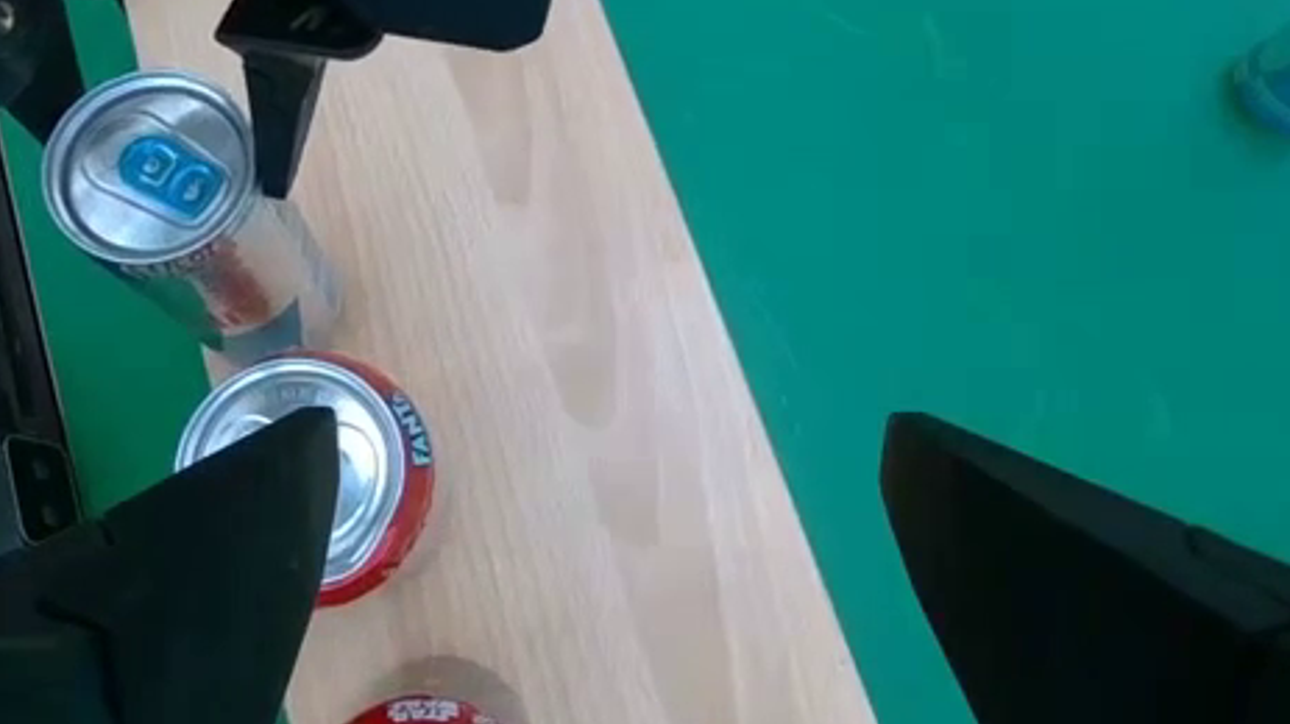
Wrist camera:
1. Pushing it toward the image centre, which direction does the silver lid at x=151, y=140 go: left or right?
right
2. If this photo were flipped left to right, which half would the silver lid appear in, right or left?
right
